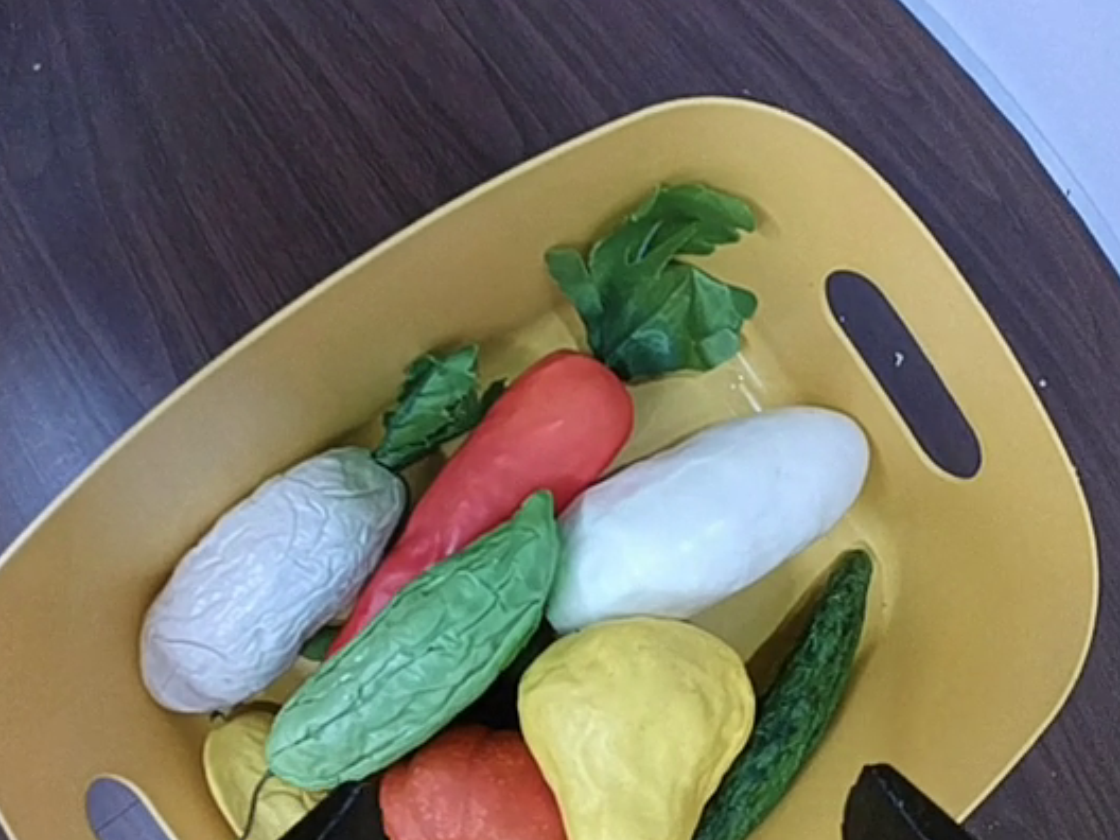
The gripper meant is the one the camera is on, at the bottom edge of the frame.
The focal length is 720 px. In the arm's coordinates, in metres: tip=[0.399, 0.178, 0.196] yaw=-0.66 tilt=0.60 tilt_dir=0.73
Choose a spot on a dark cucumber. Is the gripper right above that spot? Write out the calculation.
Dark cucumber: at (796, 711)
Going straight down, the gripper lands at: (569, 691)
Offset right in the image ≈ 0.080 m
Offset up in the image ≈ -0.018 m
Image right, in the arm's axes = (cos(yaw), sin(yaw)) = (cos(-0.66), sin(-0.66)) = (0.790, -0.613)
Image up, in the arm's axes = (-sin(yaw), cos(yaw)) = (0.613, 0.790)
Move = offset right × image right + offset up × image up = 0.080 × (0.790, -0.613) + (-0.018) × (0.613, 0.790) = (0.052, -0.063) m
Goal = tip + move = (0.399, 0.178) + (0.052, -0.063) = (0.451, 0.115) m
Length of the move = √(0.052² + (-0.063)²) = 0.082 m
Lined up (within 0.02 m)? 0.082 ≥ 0.02, so no
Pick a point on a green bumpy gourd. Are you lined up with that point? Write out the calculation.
Green bumpy gourd: at (467, 616)
Going straight down, the gripper lands at: (569, 691)
Offset right in the image ≈ -0.029 m
Offset up in the image ≈ 0.021 m
Image right, in the arm's axes = (cos(yaw), sin(yaw)) = (cos(-0.66), sin(-0.66)) = (0.790, -0.613)
Image up, in the arm's axes = (-sin(yaw), cos(yaw)) = (0.613, 0.790)
Move = offset right × image right + offset up × image up = -0.029 × (0.790, -0.613) + 0.021 × (0.613, 0.790) = (-0.010, 0.034) m
Goal = tip + move = (0.399, 0.178) + (-0.010, 0.034) = (0.389, 0.212) m
Length of the move = √((-0.010)² + 0.034²) = 0.035 m
Lined up (within 0.02 m)? 0.035 ≥ 0.02, so no
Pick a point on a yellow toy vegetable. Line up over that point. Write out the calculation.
Yellow toy vegetable: at (637, 709)
Going straight down, the gripper lands at: (569, 691)
Offset right in the image ≈ 0.019 m
Offset up in the image ≈ -0.004 m
Image right, in the arm's axes = (cos(yaw), sin(yaw)) = (cos(-0.66), sin(-0.66)) = (0.790, -0.613)
Image up, in the arm's axes = (-sin(yaw), cos(yaw)) = (0.613, 0.790)
Move = offset right × image right + offset up × image up = 0.019 × (0.790, -0.613) + (-0.004) × (0.613, 0.790) = (0.013, -0.015) m
Goal = tip + move = (0.399, 0.178) + (0.013, -0.015) = (0.412, 0.163) m
Length of the move = √(0.013² + (-0.015)²) = 0.01985 m
Lined up before the move (within 0.02 m)? 0.01985 < 0.02, so yes
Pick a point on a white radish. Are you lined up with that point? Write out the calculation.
White radish: at (684, 529)
Going straight down, the gripper lands at: (569, 691)
Offset right in the image ≈ 0.038 m
Offset up in the image ≈ 0.046 m
Image right, in the arm's axes = (cos(yaw), sin(yaw)) = (cos(-0.66), sin(-0.66)) = (0.790, -0.613)
Image up, in the arm's axes = (-sin(yaw), cos(yaw)) = (0.613, 0.790)
Move = offset right × image right + offset up × image up = 0.038 × (0.790, -0.613) + 0.046 × (0.613, 0.790) = (0.058, 0.013) m
Goal = tip + move = (0.399, 0.178) + (0.058, 0.013) = (0.457, 0.191) m
Length of the move = √(0.058² + 0.013²) = 0.059 m
Lined up (within 0.02 m)? 0.059 ≥ 0.02, so no
